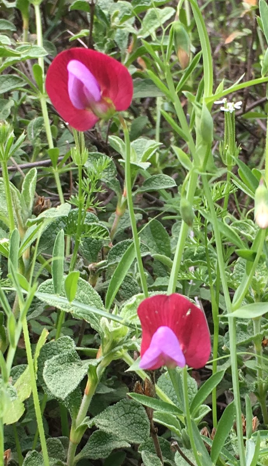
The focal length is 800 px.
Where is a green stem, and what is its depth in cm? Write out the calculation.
Pixel: (215, 328)
Edge pixels: (205, 221), (215, 427)
Apparent span = √((215 − 205)² + (427 − 221)²) = 206 px
Actual span ≈ 6.4 cm
Depth = focal length × actual span ÷ apparent span = 800 × 6.4 ÷ 206 = 24.9 cm
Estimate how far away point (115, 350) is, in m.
0.241
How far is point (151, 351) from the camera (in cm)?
19.7
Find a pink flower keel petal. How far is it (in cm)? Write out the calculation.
Pixel: (81, 85)
Edge pixels: (74, 59), (88, 105)
Apparent span = √((88 − 74)² + (105 − 59)²) = 48 px
Actual span ≈ 1.3 cm
Depth = focal length × actual span ÷ apparent span = 800 × 1.3 ÷ 48 = 21.7 cm
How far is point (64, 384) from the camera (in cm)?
24.0
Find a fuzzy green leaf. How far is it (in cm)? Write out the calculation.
Pixel: (80, 298)
Edge pixels: (39, 286), (104, 310)
Apparent span = √((104 − 39)² + (310 − 286)²) = 69 px
Actual span ≈ 2.1 cm
Depth = focal length × actual span ÷ apparent span = 800 × 2.1 ÷ 69 = 24.3 cm
